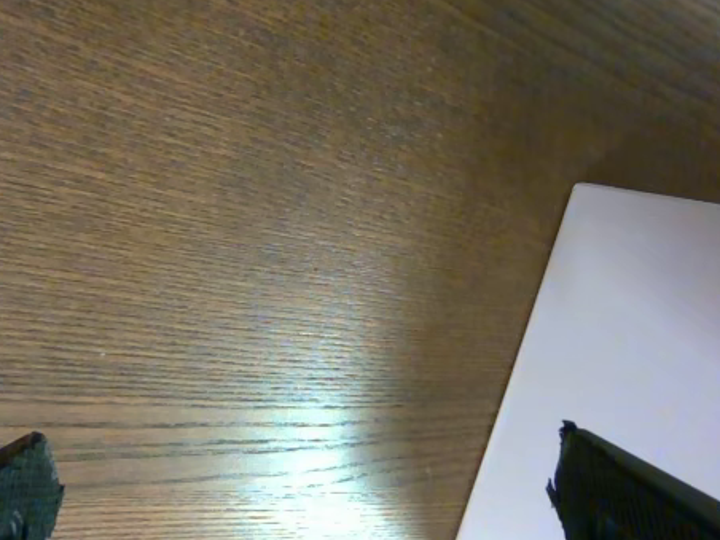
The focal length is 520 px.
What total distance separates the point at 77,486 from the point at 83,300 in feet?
0.20

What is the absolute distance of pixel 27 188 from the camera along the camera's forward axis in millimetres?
123

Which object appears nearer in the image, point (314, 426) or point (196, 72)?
point (196, 72)

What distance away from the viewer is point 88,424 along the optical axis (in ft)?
0.48

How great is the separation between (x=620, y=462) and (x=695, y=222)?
0.12m

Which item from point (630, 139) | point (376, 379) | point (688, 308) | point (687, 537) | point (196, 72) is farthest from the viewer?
point (630, 139)

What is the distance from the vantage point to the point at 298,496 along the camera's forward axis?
19.0 cm

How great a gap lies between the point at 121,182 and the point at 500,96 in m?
0.13

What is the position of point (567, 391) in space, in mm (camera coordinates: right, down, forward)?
(76, 45, 198)

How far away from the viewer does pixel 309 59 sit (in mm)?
147

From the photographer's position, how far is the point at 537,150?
7.66 inches

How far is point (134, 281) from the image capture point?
141mm

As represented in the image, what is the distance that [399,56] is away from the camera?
0.16 meters

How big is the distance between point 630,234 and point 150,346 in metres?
0.16

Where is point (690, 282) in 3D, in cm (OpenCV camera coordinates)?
(10.0, 0.4, 16.6)

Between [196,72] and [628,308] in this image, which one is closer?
[196,72]

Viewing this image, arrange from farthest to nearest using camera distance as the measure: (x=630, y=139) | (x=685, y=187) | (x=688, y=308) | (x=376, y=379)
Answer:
(x=685, y=187), (x=630, y=139), (x=376, y=379), (x=688, y=308)

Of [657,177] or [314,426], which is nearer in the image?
[314,426]

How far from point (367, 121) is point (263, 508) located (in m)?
0.14

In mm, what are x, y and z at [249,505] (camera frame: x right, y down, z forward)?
(-40, 85, 181)

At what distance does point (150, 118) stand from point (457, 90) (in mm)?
97

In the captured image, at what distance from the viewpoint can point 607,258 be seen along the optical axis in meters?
0.19

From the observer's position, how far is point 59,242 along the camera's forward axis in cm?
12.9
